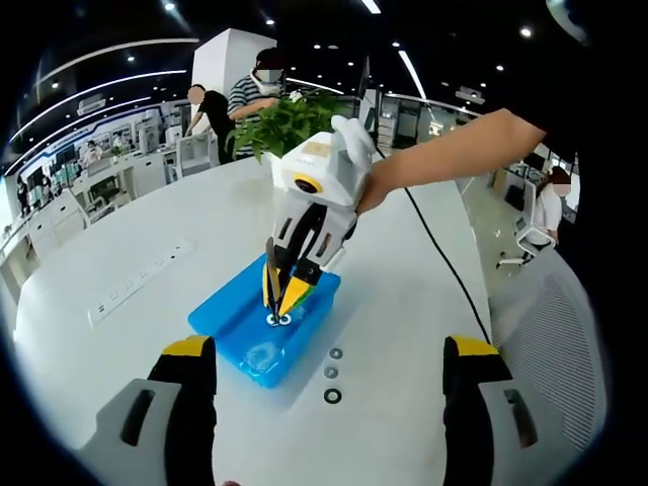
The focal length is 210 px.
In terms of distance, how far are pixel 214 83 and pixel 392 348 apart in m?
3.483

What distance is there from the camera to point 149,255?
1.142 ft

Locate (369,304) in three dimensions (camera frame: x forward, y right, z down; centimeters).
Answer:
(30.8, 6.1, 9.0)

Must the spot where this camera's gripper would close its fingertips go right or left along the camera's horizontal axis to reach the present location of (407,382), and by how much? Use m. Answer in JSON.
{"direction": "right", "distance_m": 0.090}

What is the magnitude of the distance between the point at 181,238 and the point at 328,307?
38.0 cm

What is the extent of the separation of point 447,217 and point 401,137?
5.770 meters

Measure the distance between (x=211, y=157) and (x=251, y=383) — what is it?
8.483 ft

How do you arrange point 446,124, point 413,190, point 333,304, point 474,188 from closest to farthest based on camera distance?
point 333,304 → point 413,190 → point 474,188 → point 446,124

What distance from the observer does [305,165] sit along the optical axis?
16.5cm

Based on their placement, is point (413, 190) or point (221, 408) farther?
point (413, 190)

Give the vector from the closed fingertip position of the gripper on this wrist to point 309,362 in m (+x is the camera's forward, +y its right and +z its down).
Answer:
(0.108, -0.026, 0.081)

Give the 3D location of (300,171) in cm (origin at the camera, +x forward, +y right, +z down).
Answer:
(16.9, -2.3, -6.0)

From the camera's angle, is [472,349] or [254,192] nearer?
[472,349]

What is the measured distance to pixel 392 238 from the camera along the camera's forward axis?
47.3 centimetres

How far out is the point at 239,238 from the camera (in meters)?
0.432

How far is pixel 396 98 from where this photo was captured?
4737mm

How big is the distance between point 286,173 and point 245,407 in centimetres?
24.2

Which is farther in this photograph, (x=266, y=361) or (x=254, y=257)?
(x=254, y=257)

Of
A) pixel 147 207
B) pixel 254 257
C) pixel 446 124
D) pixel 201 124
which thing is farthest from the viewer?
pixel 446 124

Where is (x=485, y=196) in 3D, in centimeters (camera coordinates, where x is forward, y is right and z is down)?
(361.0, 337.0, -100.6)

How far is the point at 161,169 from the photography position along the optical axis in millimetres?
1717

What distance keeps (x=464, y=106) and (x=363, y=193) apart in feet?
20.193

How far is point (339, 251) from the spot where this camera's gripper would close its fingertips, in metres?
0.110

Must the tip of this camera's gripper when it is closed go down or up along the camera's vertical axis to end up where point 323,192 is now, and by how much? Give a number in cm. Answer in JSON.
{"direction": "up", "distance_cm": 10.4}

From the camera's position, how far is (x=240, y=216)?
518mm

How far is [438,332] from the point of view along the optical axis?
26.1cm

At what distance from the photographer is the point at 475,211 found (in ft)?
9.192
